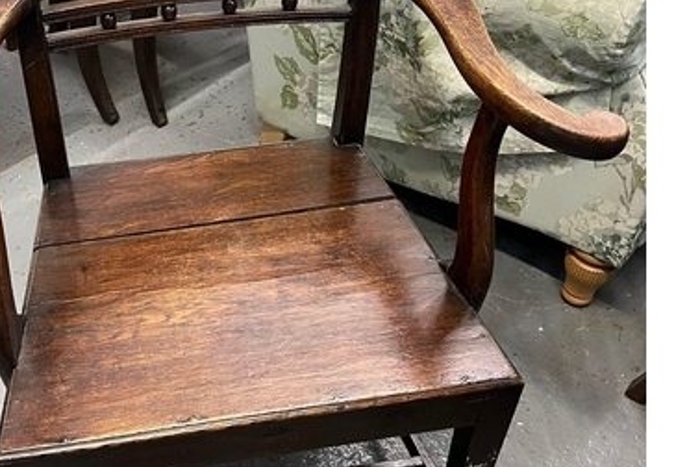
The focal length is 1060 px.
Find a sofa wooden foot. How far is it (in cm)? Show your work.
Location: (584, 277)
Edges: (575, 306), (591, 256)
Size in pixels = √((591 - 575)² + (306 - 256)²) = 52 px
Actual size ≈ 8.6 cm
Distance from the camera = focal length × actual size / size in pixels = 1060 × 8.6 / 52 = 175.3 cm
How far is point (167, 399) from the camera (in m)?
1.173
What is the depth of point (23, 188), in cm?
211.4
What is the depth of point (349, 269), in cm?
130.4
